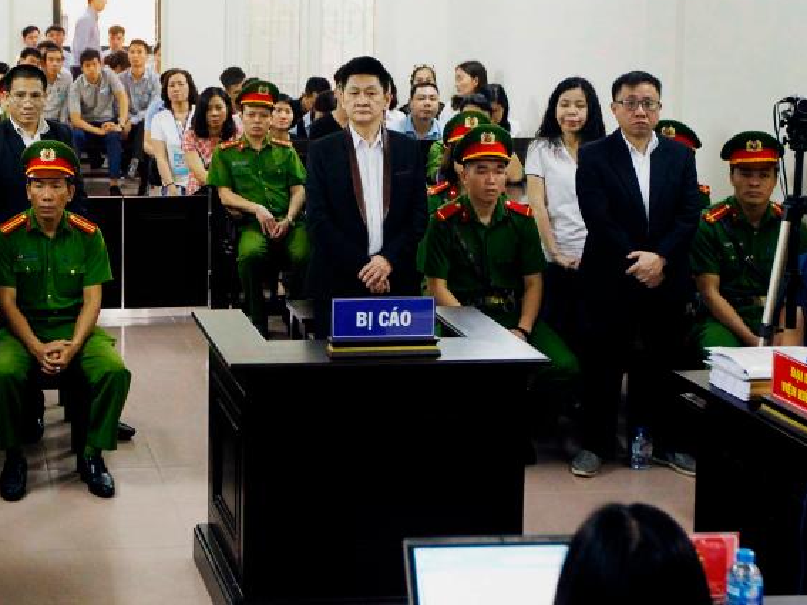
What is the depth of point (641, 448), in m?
5.71
